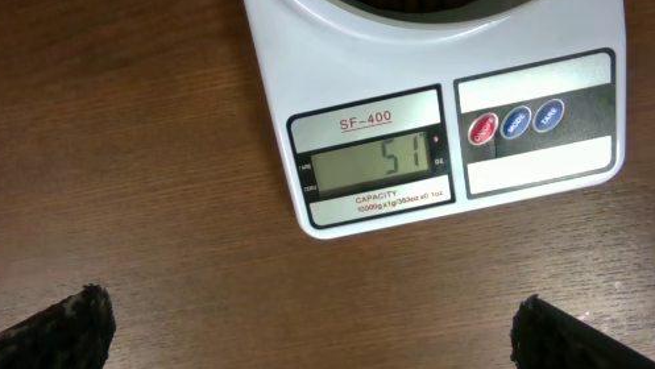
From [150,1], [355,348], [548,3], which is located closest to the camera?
[548,3]

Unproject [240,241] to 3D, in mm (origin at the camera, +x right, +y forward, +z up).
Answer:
(-45, 222, -29)

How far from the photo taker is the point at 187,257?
224 mm

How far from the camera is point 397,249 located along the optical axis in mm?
222

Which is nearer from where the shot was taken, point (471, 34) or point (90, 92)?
point (471, 34)

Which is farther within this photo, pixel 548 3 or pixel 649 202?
pixel 649 202

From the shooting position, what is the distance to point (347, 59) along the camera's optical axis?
17.8 cm

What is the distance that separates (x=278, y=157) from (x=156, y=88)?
6.8 centimetres

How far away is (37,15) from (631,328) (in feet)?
1.118

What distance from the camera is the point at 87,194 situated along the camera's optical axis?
0.713 ft

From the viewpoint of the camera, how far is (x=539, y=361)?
0.090 metres

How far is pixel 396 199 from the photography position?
199mm

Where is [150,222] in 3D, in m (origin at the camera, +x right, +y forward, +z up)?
(-0.091, 0.220, -0.019)

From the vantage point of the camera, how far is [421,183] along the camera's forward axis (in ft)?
0.647

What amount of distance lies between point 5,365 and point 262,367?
189mm

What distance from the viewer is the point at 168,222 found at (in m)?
0.220

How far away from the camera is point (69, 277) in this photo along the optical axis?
228 mm

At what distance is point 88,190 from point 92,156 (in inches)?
0.72

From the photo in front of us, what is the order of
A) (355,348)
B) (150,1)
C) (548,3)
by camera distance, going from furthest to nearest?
1. (355,348)
2. (150,1)
3. (548,3)

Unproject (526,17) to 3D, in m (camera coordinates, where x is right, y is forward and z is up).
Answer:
(0.082, 0.174, 0.069)

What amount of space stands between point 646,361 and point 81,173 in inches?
9.10

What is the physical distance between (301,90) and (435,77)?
0.189ft
